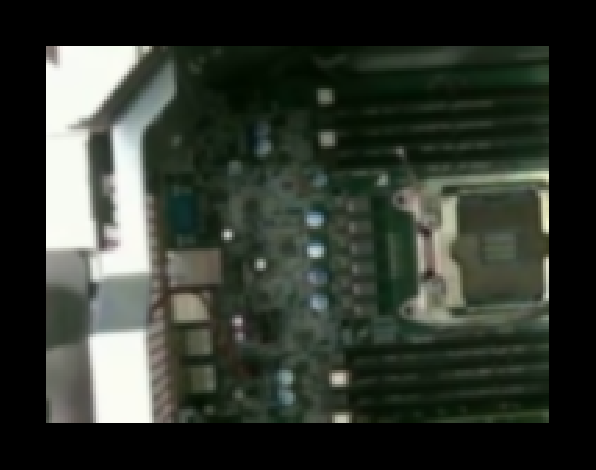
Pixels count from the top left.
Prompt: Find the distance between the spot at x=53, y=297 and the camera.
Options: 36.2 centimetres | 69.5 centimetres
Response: 36.2 centimetres

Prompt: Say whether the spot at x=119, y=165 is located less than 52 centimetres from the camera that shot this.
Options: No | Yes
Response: Yes

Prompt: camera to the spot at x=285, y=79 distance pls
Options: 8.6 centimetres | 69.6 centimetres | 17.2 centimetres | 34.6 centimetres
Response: 34.6 centimetres

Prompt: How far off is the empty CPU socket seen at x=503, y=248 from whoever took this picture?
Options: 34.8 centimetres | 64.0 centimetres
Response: 34.8 centimetres

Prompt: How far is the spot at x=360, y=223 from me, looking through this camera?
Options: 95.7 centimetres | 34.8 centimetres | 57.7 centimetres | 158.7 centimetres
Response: 34.8 centimetres

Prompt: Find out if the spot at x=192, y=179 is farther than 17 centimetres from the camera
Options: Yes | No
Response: Yes

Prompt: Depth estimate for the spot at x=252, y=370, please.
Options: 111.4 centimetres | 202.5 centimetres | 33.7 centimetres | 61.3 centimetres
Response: 33.7 centimetres

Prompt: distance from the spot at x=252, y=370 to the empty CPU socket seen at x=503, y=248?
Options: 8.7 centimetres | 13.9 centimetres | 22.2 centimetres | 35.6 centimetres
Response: 13.9 centimetres

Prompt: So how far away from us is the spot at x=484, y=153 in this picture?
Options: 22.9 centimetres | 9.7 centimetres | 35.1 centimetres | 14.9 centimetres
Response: 35.1 centimetres

